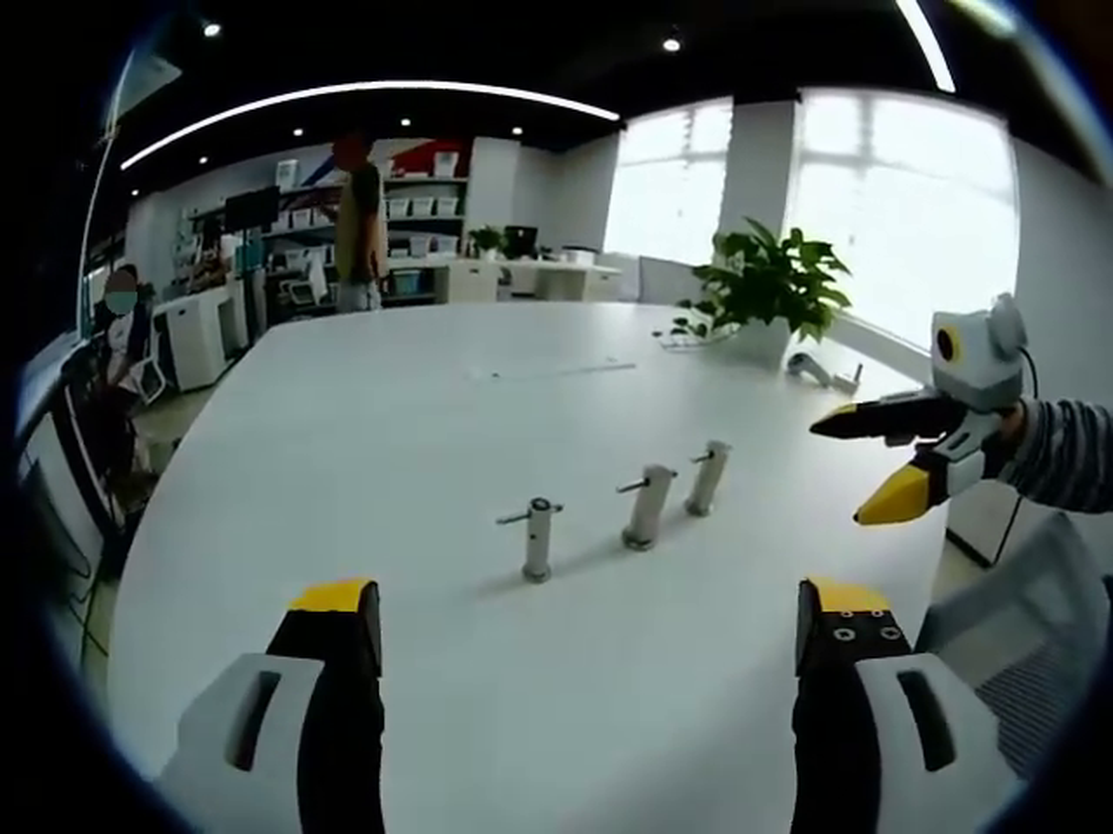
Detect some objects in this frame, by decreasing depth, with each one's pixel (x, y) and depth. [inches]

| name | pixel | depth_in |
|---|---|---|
| white storage bin | [446, 245] | 169.7 |
| white storage bin | [418, 244] | 162.2 |
| white storage bin | [446, 162] | 151.7 |
| white desk | [557, 280] | 144.2 |
| black monitor | [520, 242] | 134.8 |
| green potted plant | [489, 240] | 117.7 |
| green potted plant | [760, 289] | 29.2 |
| white desk | [588, 542] | 10.4 |

